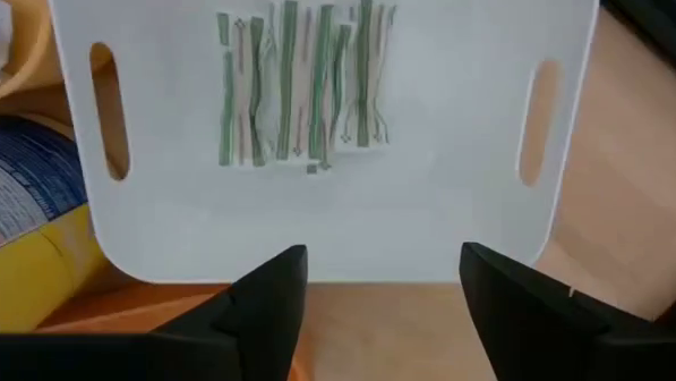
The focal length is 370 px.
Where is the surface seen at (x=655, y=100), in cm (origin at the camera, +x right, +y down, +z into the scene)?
(20.4, -5.8, 22.9)

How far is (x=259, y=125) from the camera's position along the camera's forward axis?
214 millimetres

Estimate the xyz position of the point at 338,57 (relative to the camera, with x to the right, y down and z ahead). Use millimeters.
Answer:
(0, -74, 204)

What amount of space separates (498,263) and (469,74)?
157 millimetres

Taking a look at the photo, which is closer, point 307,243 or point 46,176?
point 46,176

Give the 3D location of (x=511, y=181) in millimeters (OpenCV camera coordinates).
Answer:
(113, -5, 235)

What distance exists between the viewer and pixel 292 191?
227 millimetres

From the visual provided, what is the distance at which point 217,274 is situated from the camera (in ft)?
0.79

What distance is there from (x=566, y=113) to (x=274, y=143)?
0.599ft

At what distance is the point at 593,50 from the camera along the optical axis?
219mm

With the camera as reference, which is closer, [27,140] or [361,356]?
[27,140]

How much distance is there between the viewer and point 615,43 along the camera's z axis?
0.22 metres

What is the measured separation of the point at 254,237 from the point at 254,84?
9.4 centimetres

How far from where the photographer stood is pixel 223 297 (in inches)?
2.79

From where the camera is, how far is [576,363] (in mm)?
58

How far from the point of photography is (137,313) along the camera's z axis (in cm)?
19.9

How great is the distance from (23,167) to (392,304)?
22.2 cm

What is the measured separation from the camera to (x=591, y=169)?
9.41 inches

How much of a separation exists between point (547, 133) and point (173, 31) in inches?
8.99

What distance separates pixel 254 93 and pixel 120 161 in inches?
3.52

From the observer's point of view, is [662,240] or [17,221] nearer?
[17,221]
